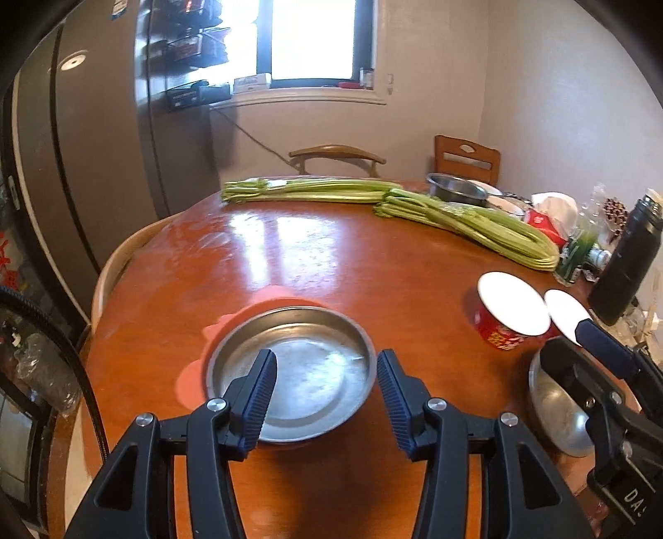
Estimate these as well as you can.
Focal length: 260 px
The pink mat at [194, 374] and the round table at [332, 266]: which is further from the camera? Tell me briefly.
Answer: I'd go with the round table.
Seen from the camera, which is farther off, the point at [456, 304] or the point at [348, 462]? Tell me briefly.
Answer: The point at [456, 304] is the more distant one.
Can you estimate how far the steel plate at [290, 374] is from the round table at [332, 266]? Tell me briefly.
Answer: I'd say 193 millimeters.
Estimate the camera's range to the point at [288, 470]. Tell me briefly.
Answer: 166 millimeters or so.
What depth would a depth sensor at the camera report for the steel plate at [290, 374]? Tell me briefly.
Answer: 212 millimeters or so.
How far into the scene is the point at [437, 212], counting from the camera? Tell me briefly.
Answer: Estimated at 457 millimeters.
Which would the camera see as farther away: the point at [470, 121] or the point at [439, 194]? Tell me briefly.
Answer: The point at [470, 121], I'd say.
